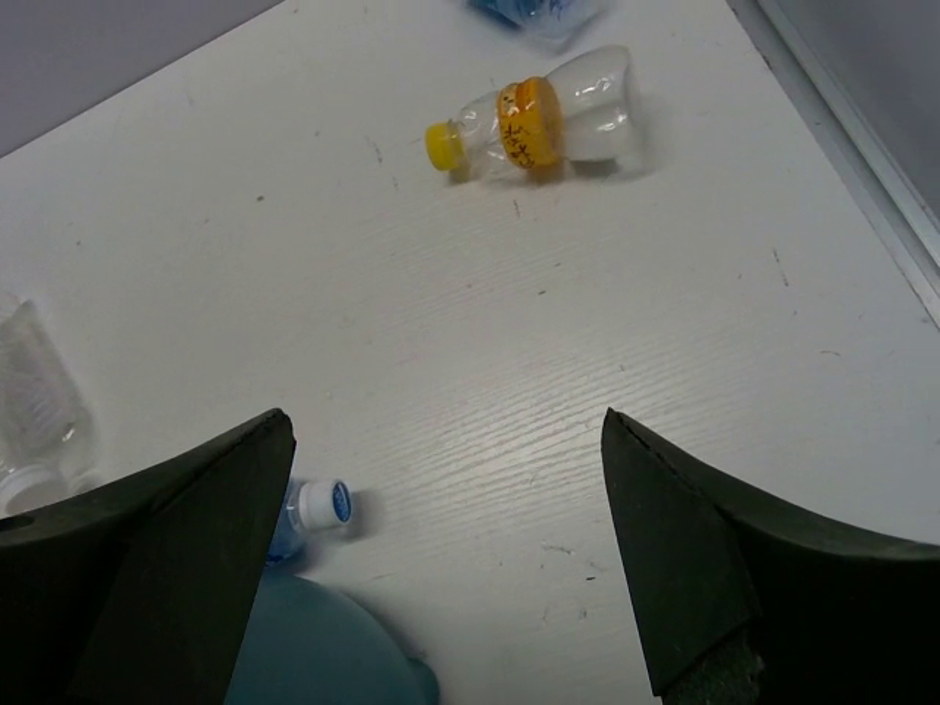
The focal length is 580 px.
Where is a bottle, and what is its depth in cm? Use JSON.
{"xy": [576, 113], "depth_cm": 37.1}
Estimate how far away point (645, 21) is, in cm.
41.7
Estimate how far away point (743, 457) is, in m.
0.314
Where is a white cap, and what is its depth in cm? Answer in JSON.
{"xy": [325, 500], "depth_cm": 34.5}
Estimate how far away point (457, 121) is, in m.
0.401
